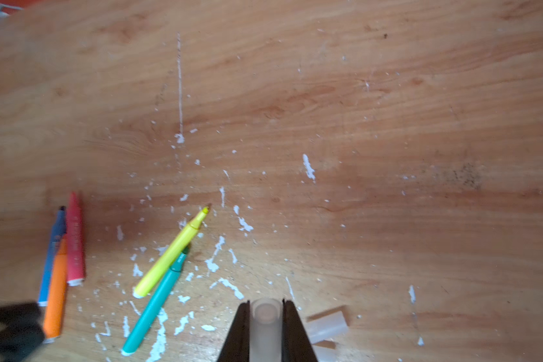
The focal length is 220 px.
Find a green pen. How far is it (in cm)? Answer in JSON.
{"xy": [136, 337], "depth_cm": 23.6}
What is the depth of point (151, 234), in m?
0.272
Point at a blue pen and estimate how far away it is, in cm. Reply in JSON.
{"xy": [58, 230], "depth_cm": 30.5}
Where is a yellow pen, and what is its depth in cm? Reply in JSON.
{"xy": [188, 233], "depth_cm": 24.4}
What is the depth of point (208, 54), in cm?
31.0
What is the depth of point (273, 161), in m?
0.247
